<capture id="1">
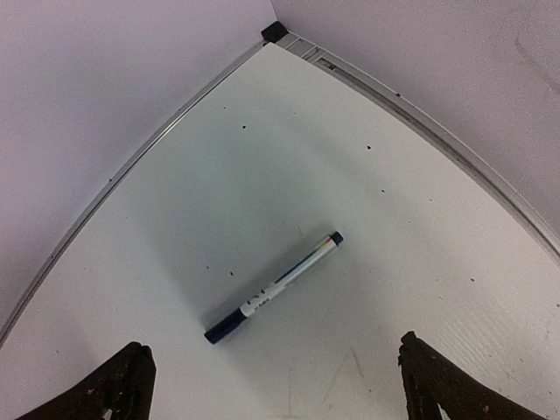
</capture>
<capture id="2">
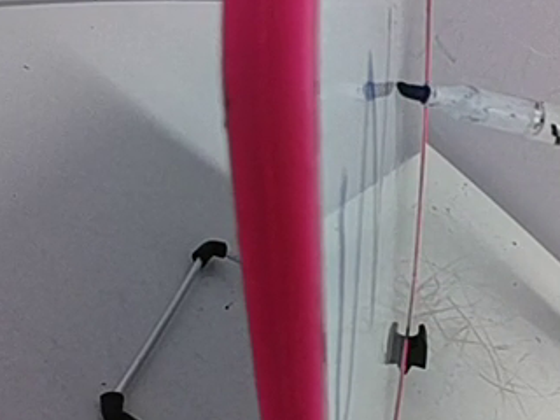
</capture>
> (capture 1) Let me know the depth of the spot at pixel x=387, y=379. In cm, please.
19.3cm
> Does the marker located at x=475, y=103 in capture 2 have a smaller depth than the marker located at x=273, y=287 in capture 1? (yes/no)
yes
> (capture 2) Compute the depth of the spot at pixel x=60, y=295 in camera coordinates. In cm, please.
30.7cm
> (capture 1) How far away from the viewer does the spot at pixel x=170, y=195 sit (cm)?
30.1cm
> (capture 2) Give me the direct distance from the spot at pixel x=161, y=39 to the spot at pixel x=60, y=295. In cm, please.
37.6cm
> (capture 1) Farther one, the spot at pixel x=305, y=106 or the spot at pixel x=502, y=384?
the spot at pixel x=305, y=106
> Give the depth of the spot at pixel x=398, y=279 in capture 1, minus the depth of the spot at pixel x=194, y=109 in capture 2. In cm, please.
-31.6cm
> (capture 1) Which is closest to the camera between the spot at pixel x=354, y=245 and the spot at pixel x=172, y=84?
the spot at pixel x=354, y=245
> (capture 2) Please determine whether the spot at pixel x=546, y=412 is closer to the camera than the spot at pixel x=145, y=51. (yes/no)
yes
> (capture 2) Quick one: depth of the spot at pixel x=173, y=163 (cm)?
45.4cm
